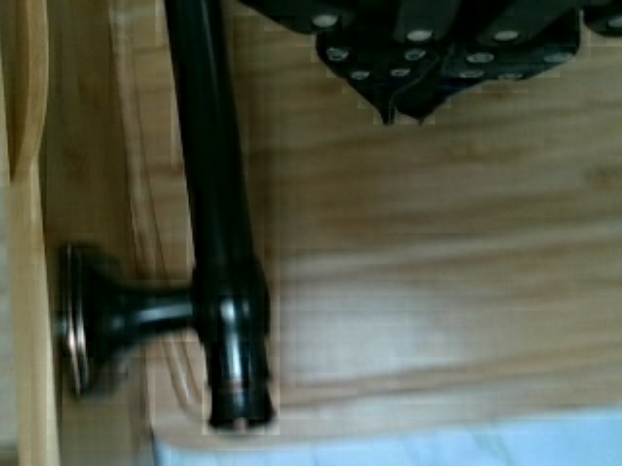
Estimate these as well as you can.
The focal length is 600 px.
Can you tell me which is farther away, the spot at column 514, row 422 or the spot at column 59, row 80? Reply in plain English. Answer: Of the spot at column 514, row 422 and the spot at column 59, row 80, the one with the larger depth is the spot at column 514, row 422.
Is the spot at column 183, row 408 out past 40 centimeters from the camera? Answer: No.
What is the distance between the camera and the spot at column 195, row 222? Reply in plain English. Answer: The camera is separated from the spot at column 195, row 222 by 21.2 centimeters.
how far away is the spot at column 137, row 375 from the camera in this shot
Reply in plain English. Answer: The estimated depth of the spot at column 137, row 375 from the camera is 25.2 centimeters.
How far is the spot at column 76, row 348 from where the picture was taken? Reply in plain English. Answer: The camera sees the spot at column 76, row 348 at a depth of 18.4 centimeters.
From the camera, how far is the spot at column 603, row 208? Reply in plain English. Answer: The spot at column 603, row 208 has a depth from the camera of 26.8 centimeters.
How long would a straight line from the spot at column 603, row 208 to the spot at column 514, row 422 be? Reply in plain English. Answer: From the spot at column 603, row 208 to the spot at column 514, row 422 it is 10.0 centimeters.
